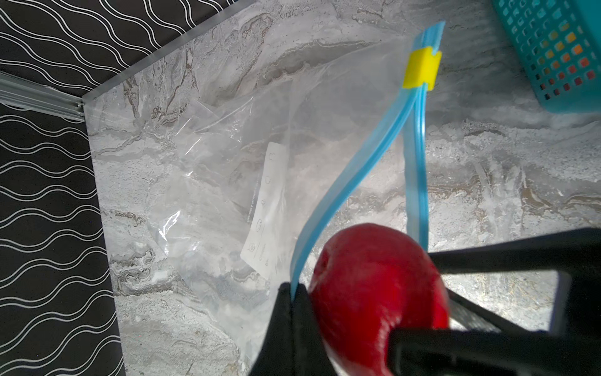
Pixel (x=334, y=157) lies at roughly 28.6 centimetres from the camera.
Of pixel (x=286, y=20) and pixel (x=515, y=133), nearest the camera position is pixel (x=515, y=133).
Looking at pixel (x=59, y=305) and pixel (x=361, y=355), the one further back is pixel (x=59, y=305).
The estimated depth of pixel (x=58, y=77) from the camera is 39.9 centimetres.
